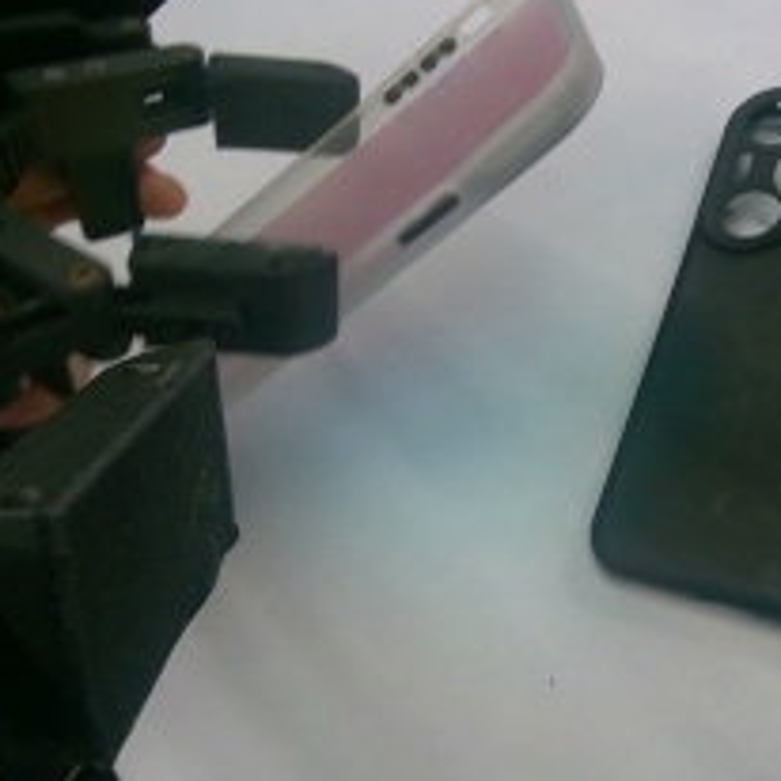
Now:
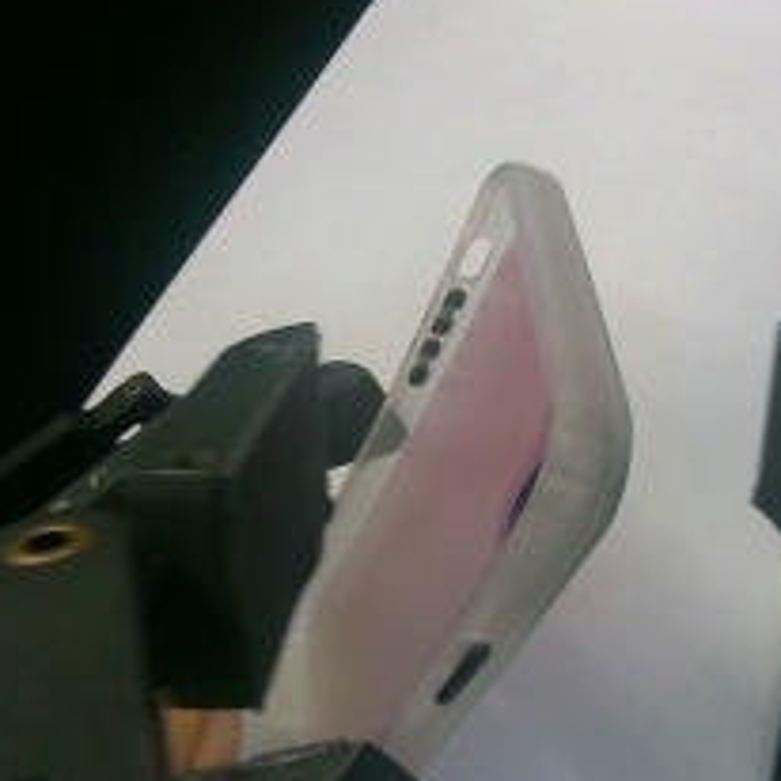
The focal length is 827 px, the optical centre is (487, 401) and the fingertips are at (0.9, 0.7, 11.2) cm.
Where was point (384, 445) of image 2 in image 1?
[336, 147]
